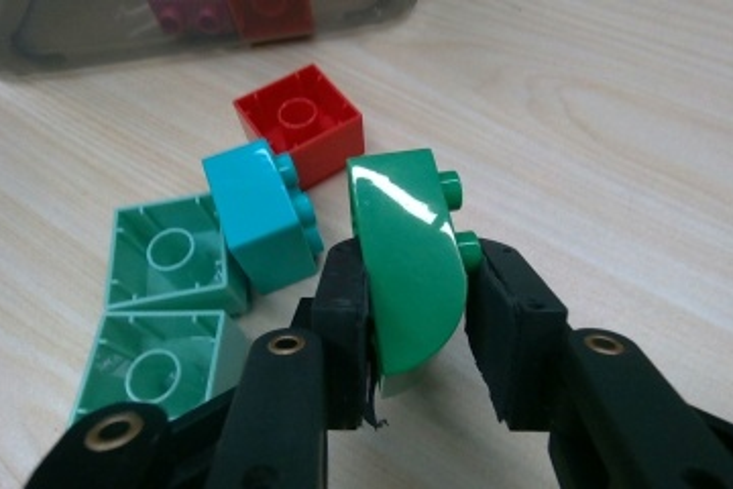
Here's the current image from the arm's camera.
Is it untrue that the green curved brick at pixel (410, 267) is not right of the turquoise brick at pixel (259, 214)? -> Yes.
If the photo were rotated 360 degrees, which side would the light green double brick at pixel (163, 306) end up on, right or left? -> Left.
A robot computes the horizontal offset from the light green double brick at pixel (163, 306) to the red brick at pixel (300, 115) in image pixels, with x increasing rightward. Is that offset positive or negative? -> Positive.
Suppose the camera faces due south. Is the green curved brick at pixel (410, 267) on the west or east side of the turquoise brick at pixel (259, 214)? -> West.
